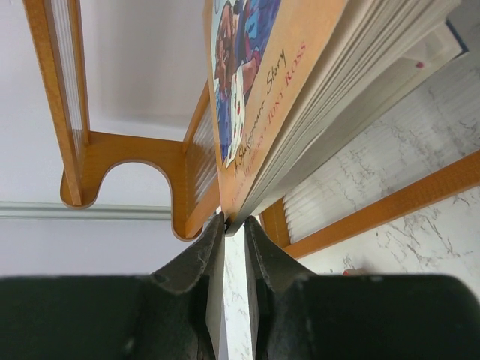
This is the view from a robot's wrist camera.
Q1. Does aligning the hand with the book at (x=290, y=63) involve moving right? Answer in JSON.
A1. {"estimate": true}

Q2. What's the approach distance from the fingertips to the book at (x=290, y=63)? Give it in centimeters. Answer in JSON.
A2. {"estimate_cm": 0.7}

